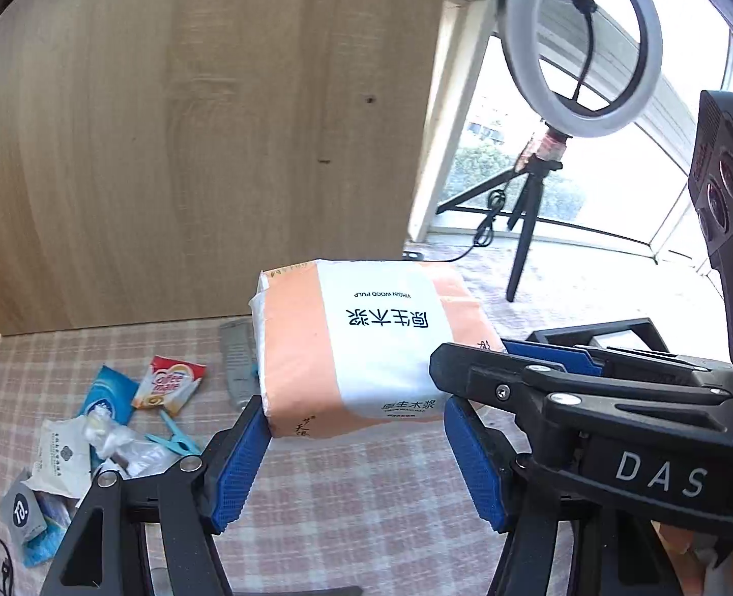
Where along the depth axis is the spot at pixel (525, 124), counting from the camera? Use a full sentence.
=> The camera sees the spot at pixel (525, 124) at a depth of 389 millimetres.
Where along the depth axis is the spot at pixel (447, 237), counting from the camera? Use a full sentence.
=> The camera sees the spot at pixel (447, 237) at a depth of 442 millimetres.
Where along the depth axis is the spot at pixel (482, 442), counting from the camera? Use a full sentence.
=> The camera sees the spot at pixel (482, 442) at a depth of 79 millimetres.
Where along the depth axis is the spot at pixel (403, 454), counting from the camera? Use a full sentence.
=> The camera sees the spot at pixel (403, 454) at a depth of 226 millimetres.
Where along the depth axis is the spot at pixel (459, 212), counting from the camera? Use a full sentence.
=> The camera sees the spot at pixel (459, 212) at a depth of 460 millimetres.
